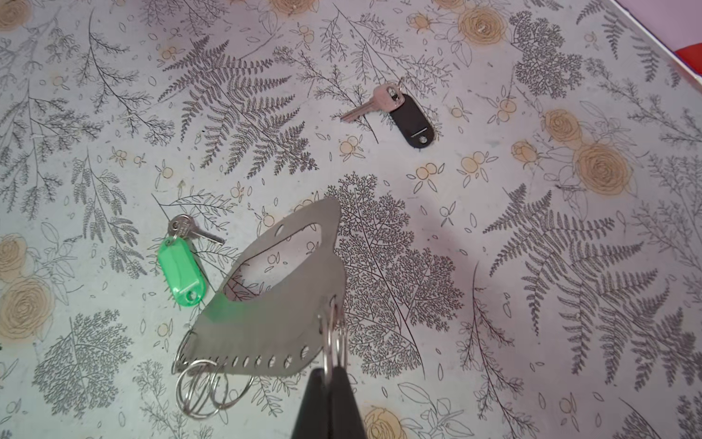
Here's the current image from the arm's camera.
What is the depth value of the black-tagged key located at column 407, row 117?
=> 25.3 cm
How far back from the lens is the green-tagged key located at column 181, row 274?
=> 21.1 cm
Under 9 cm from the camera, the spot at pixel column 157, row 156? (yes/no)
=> No
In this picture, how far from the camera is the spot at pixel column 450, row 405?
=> 20.6 cm
